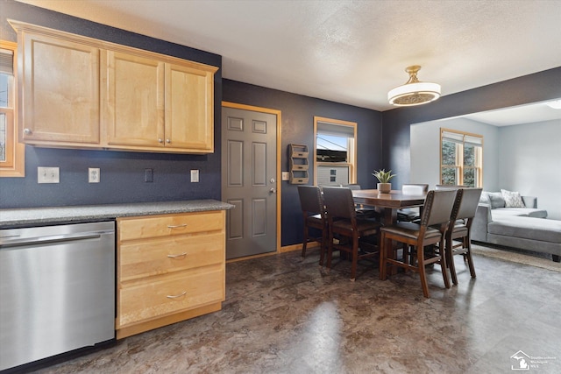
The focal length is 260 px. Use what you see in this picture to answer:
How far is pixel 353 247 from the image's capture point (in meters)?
2.86

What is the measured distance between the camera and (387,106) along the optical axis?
469 cm

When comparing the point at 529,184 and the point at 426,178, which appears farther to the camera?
the point at 529,184

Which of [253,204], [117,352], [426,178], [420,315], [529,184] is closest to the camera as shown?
[117,352]

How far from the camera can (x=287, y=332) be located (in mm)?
1911

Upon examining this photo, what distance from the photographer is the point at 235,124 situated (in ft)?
11.4

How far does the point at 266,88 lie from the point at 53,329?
11.0ft

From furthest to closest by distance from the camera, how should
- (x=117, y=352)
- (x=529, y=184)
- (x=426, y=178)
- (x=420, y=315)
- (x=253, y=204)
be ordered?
(x=529, y=184) > (x=426, y=178) > (x=253, y=204) > (x=420, y=315) > (x=117, y=352)

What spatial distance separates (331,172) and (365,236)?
4.93ft

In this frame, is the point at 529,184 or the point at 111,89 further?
the point at 529,184

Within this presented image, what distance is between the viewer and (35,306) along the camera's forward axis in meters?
1.50

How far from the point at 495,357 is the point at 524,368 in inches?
5.3

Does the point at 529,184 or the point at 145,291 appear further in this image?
the point at 529,184

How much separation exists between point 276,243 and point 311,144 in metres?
1.66

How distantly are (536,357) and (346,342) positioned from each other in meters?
1.17

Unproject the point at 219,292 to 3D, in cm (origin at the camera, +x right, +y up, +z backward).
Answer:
(-51, -87, -214)

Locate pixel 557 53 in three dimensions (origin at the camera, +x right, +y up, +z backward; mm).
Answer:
(2836, 1362, -2639)

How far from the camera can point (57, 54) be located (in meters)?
1.81

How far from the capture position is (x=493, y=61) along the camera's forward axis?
2.83 m

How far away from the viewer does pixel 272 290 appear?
2609mm

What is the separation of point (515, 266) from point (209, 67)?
4241 mm

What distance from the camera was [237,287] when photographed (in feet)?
8.77

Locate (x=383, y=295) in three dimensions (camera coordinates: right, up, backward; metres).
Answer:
(0.99, -1.05, -2.48)
